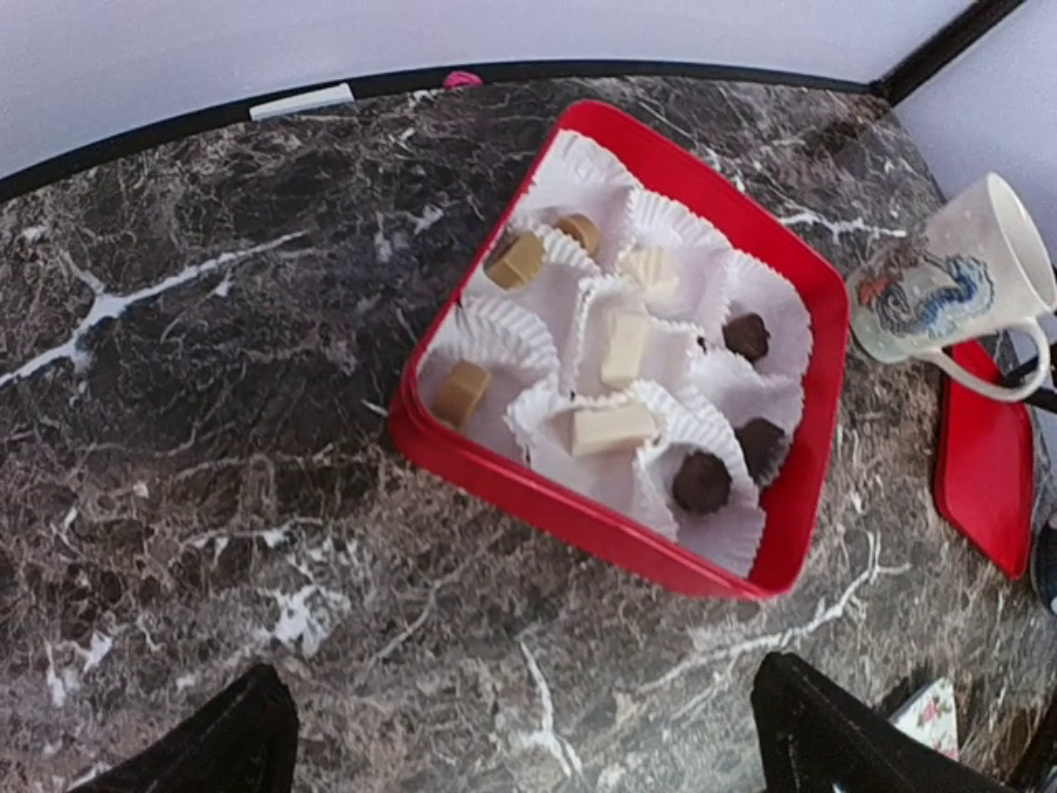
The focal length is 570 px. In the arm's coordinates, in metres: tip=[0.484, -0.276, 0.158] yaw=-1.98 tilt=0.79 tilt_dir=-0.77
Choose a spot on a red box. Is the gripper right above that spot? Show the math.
Red box: pixel (663, 166)
Going straight down, the gripper lands at: (414, 628)
Error right in the image ≈ 0.109 m
Error up in the image ≈ 0.218 m
Image right, in the arm's axes = (cos(yaw), sin(yaw)) = (cos(-1.98), sin(-1.98)) = (-0.398, -0.917)
Image up, in the arm's axes = (-sin(yaw), cos(yaw)) = (0.917, -0.398)
Move = error right × image right + error up × image up = 0.109 × (-0.398, -0.917) + 0.218 × (0.917, -0.398) = (0.157, -0.187) m
New position = tip + move = (0.484, -0.276) + (0.157, -0.187) = (0.641, -0.463) m
Length of the move = √(0.157² + (-0.187)²) = 0.244 m
Lined up (within 0.02 m)? 0.244 ≥ 0.02, so no
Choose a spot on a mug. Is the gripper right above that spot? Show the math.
Mug: pixel (970, 273)
Going straight down, the gripper lands at: (414, 628)
Error right in the image ≈ 0.287 m
Error up in the image ≈ 0.165 m
Image right, in the arm's axes = (cos(yaw), sin(yaw)) = (cos(-1.98), sin(-1.98)) = (-0.398, -0.917)
Image up, in the arm's axes = (-sin(yaw), cos(yaw)) = (0.917, -0.398)
Move = error right × image right + error up × image up = 0.287 × (-0.398, -0.917) + 0.165 × (0.917, -0.398) = (0.037, -0.329) m
New position = tip + move = (0.484, -0.276) + (0.037, -0.329) = (0.521, -0.605) m
Length of the move = √(0.037² + (-0.329)²) = 0.331 m
Lined up (within 0.02 m)? 0.331 ≥ 0.02, so no
